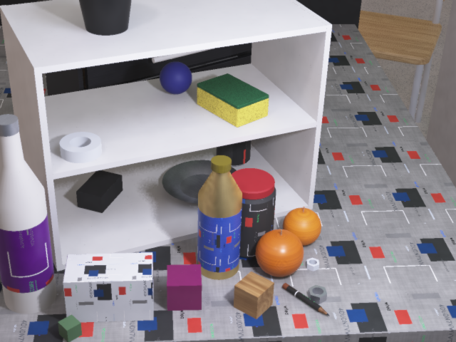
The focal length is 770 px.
- How far apart, point to point, are the sponge at x=232, y=100 and the bottle at x=219, y=221? [centimeters]
- I'd say 22 cm.
- Camera distance of the sponge at x=232, y=100? [centimeters]
- Approximately 124 cm.
- I'd like to know how much farther the point at x=407, y=37 is than the point at x=112, y=56 from where the camera is. [centimeters]
- My estimate is 195 cm.
- does the box at x=99, y=191 sit closer to the lens than the bottle at x=219, y=221 does
- No
- Please give distance of the point at x=301, y=13 from the box at x=99, y=191. [centimeters]
- 45 cm
- Let me know the depth of the point at x=313, y=105. [centimeters]
- Somewhere near 127 cm.
- what is distance of the point at x=301, y=13 to the camera
[centimeters]
- Around 122 cm.
- Measure how far the point at x=112, y=56 and the point at x=31, y=122 are from each other. [centimeters]
- Roughly 18 cm in a straight line.
